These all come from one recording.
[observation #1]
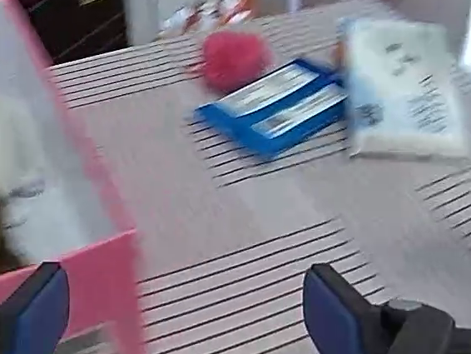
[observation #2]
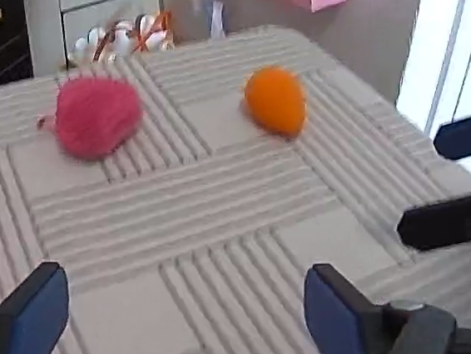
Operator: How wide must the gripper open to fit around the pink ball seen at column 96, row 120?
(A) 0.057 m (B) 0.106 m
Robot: A
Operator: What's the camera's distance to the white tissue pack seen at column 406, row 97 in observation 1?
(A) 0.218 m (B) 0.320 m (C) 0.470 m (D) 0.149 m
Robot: C
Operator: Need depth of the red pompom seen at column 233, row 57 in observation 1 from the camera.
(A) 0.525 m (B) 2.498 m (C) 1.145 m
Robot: A
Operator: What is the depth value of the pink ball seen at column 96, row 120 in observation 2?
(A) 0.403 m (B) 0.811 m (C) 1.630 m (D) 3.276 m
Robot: A
